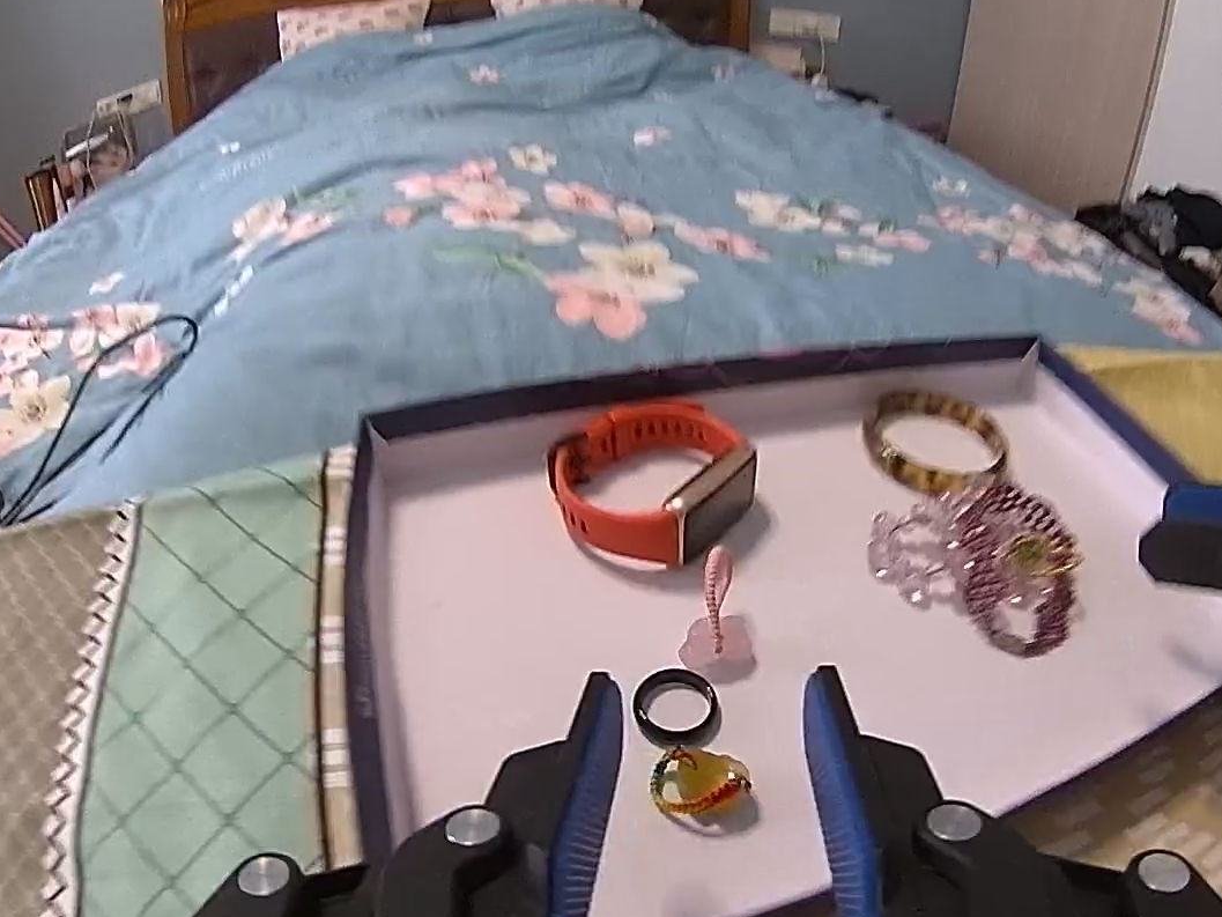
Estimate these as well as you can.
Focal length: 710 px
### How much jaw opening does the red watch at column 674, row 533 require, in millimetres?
Just about 69 millimetres.

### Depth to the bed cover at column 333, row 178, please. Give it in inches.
Roughly 25.7 inches from the viewpoint.

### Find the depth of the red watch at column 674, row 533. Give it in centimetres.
Around 21.1 centimetres.

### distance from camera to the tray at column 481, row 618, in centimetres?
The camera is 20.4 centimetres from the tray at column 481, row 618.

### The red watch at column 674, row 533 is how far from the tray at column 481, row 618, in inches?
They're about 2.5 inches apart.

